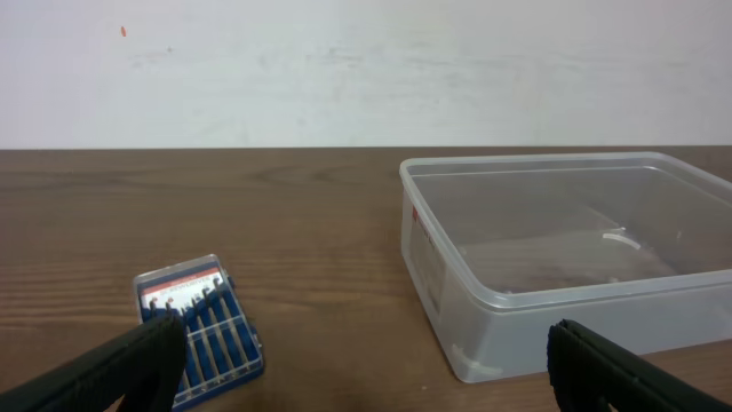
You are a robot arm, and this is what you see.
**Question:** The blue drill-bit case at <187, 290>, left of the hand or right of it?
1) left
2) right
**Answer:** 1) left

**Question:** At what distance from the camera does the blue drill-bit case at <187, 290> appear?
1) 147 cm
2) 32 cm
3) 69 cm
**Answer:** 2) 32 cm

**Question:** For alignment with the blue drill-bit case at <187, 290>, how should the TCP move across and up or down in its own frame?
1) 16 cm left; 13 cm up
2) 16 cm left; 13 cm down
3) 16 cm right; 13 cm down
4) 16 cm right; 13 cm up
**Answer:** 2) 16 cm left; 13 cm down

